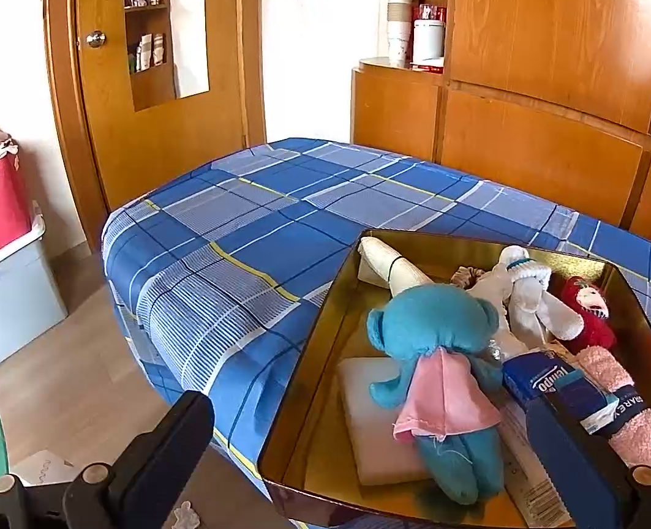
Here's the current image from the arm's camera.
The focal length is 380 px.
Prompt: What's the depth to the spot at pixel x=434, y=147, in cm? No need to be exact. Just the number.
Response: 69

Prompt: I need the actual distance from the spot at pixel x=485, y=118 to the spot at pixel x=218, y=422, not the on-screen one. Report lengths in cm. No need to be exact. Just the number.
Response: 62

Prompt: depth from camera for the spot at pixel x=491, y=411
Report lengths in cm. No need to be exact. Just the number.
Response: 20

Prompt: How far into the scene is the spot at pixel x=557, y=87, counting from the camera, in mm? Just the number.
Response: 466

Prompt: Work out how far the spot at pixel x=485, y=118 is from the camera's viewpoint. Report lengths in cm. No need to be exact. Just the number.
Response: 59

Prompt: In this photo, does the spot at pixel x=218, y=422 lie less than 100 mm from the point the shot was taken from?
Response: no

